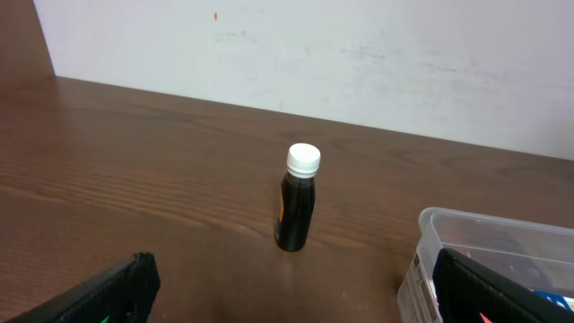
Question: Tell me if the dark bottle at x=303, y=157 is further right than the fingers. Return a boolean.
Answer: True

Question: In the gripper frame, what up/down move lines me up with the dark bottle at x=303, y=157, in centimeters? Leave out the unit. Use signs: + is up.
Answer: -3.8

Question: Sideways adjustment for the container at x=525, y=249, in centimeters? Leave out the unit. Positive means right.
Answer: 20.4

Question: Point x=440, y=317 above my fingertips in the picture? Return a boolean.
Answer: False

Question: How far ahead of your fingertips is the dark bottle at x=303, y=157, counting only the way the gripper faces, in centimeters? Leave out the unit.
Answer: 16.5

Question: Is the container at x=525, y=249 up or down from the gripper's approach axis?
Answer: down

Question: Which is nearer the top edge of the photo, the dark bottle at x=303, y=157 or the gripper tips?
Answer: The dark bottle at x=303, y=157

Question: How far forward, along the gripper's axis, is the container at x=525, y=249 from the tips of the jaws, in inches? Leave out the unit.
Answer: 4.7

